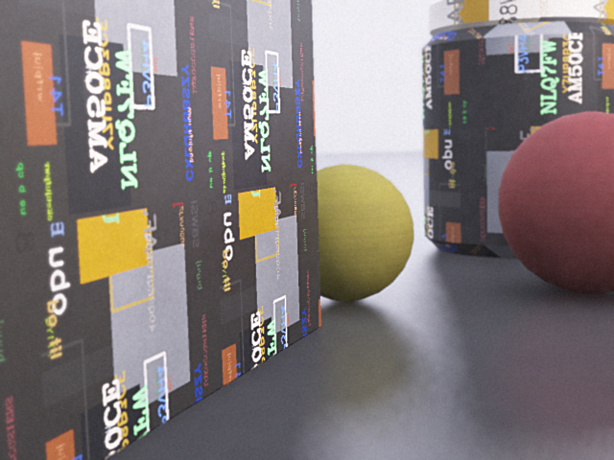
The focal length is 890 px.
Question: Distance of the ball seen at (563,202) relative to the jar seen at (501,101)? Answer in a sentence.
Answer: They're about 4.1 inches apart.

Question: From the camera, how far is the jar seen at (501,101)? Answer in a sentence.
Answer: Its depth is about 13.9 inches.

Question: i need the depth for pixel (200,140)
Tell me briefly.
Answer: 6.9 inches or so.

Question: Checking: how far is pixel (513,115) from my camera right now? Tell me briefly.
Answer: Roughly 13.8 inches from the viewpoint.

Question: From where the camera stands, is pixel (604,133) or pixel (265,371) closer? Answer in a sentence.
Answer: Pixel (265,371) is in front.

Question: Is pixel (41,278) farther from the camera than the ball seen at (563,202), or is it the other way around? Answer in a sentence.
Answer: I think the ball seen at (563,202).

